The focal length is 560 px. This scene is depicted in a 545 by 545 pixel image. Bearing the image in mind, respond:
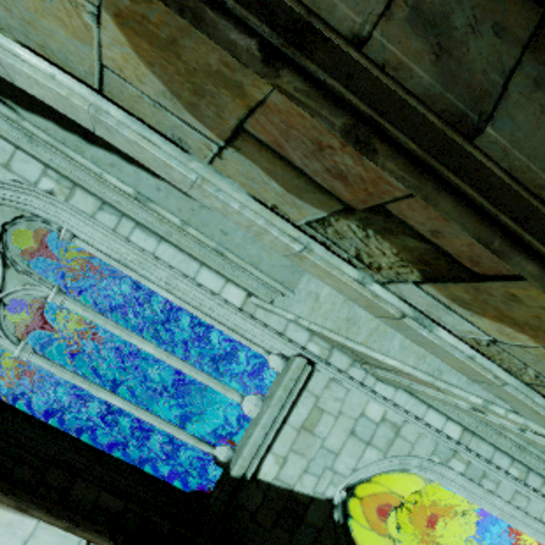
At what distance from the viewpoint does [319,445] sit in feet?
25.6

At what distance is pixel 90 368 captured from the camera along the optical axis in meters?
11.5

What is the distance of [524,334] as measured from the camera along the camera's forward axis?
3076 millimetres

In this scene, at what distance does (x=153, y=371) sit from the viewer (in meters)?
15.1

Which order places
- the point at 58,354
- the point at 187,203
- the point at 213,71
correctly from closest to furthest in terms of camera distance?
the point at 213,71, the point at 187,203, the point at 58,354

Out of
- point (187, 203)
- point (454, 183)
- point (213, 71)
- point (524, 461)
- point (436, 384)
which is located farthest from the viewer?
point (524, 461)

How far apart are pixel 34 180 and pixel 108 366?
19.0 feet

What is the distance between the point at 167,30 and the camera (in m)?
2.15

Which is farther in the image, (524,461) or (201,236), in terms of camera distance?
(524,461)

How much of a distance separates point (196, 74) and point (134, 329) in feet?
43.8

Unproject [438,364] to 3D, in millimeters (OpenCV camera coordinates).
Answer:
(1725, 998, 5890)

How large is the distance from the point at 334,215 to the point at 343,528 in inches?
253

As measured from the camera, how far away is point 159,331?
49.9 ft

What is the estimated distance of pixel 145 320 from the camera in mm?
15112

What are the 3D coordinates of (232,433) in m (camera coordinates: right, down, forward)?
(-1.16, 4.70, 15.75)

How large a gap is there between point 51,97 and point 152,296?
1250 cm

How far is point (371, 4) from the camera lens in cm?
180

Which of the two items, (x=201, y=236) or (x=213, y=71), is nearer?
(x=213, y=71)

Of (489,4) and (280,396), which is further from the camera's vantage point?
(280,396)

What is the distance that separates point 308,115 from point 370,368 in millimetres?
5888

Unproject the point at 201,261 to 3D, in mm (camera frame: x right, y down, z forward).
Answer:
(-902, -102, 7034)

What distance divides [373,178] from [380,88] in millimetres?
470

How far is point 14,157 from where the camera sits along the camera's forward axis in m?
6.61
